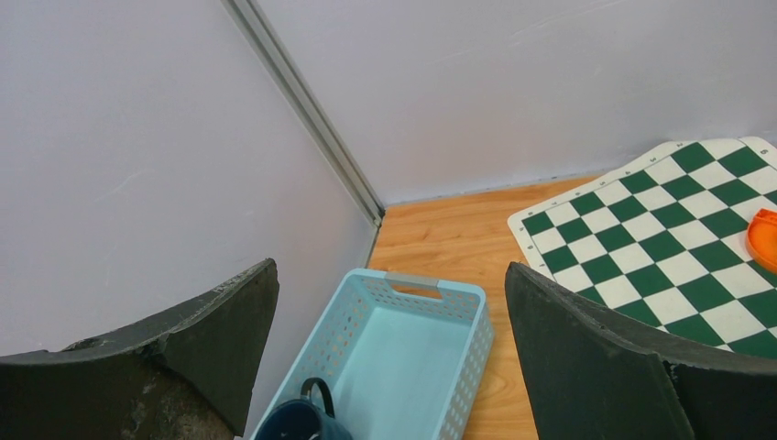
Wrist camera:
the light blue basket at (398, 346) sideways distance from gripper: 0.4 cm to the right
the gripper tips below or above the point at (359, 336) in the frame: above
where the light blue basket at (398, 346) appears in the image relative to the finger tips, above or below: below
